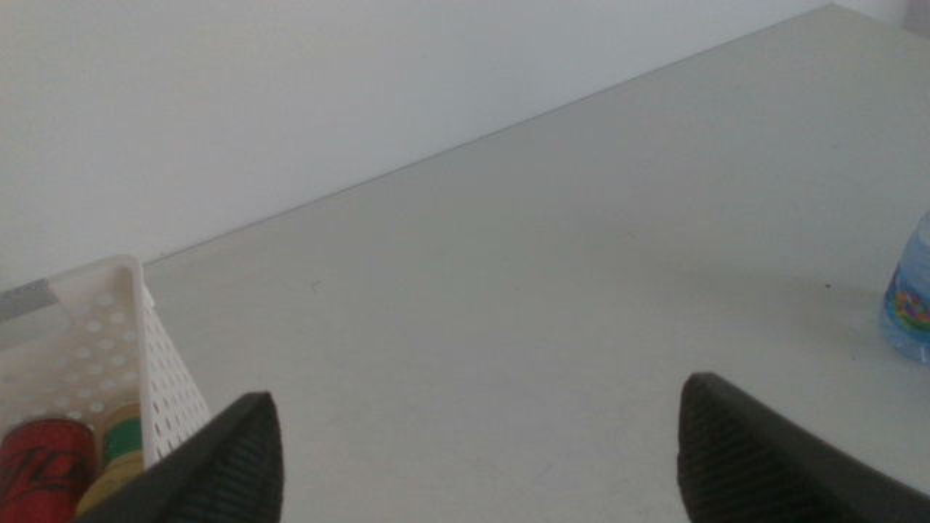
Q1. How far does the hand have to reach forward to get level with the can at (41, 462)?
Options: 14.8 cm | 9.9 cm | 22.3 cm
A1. 22.3 cm

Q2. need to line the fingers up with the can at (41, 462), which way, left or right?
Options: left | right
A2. left

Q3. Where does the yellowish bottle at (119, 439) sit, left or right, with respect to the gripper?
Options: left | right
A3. left

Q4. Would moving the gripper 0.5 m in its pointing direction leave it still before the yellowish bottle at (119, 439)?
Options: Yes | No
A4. No

